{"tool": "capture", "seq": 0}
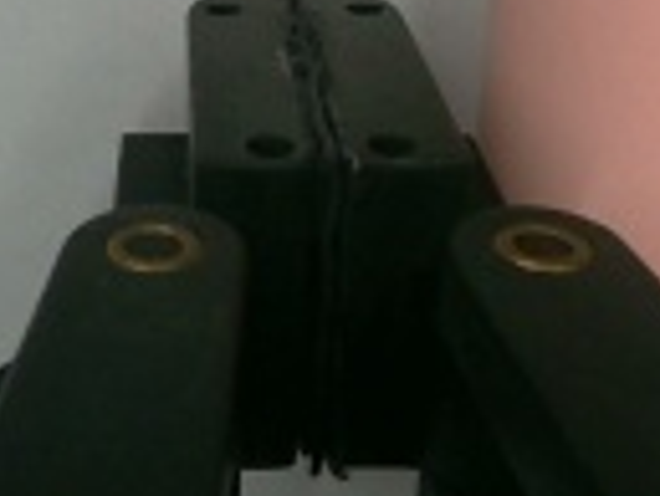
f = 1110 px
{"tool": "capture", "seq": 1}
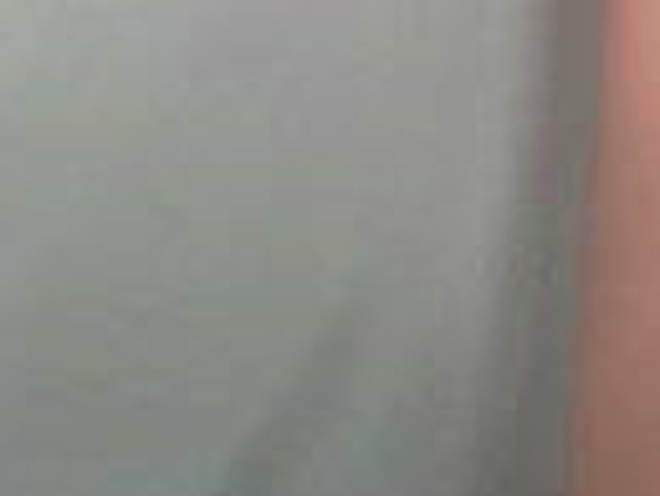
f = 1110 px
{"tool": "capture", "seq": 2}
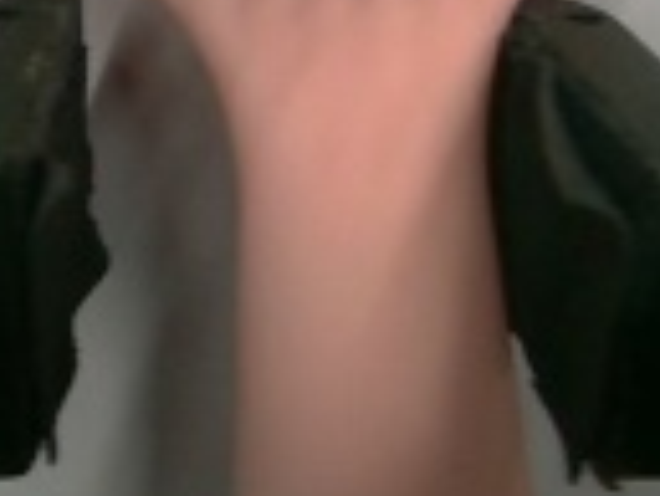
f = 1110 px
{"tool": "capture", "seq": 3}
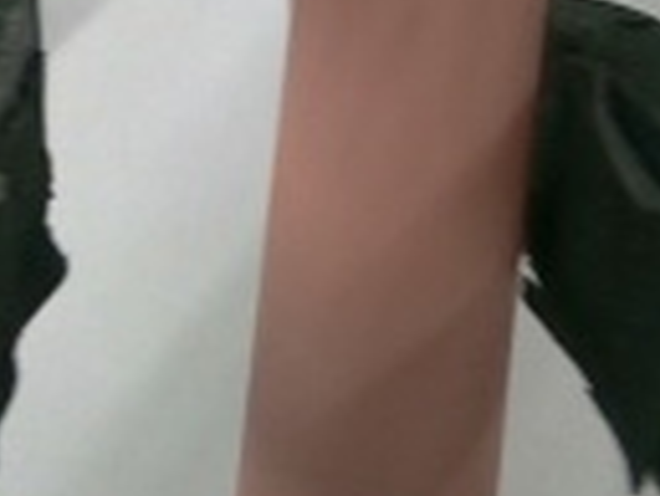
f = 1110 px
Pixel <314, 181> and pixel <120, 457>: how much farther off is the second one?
About 9.0 cm.
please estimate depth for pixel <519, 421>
About 17.5 cm.
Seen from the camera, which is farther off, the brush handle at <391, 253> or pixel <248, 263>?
Pixel <248, 263>.
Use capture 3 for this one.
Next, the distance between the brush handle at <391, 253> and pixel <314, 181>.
About 0.9 cm.
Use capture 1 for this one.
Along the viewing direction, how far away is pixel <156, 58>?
About 17.1 cm.
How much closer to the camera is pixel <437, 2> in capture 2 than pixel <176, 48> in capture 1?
8.0 cm.
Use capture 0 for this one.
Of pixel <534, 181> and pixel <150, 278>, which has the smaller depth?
Pixel <150, 278>.
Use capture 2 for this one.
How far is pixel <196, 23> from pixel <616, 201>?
About 3.6 cm.
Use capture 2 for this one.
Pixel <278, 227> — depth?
About 9.0 cm.
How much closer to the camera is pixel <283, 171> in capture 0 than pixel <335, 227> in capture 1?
7.9 cm.
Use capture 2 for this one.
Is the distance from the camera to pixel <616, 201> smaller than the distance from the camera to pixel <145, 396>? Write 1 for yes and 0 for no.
1
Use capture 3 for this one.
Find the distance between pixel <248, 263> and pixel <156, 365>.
About 2.6 cm.
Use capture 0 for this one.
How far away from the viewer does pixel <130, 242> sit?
About 7.7 cm.
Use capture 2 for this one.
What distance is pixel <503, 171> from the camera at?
About 9.5 cm.
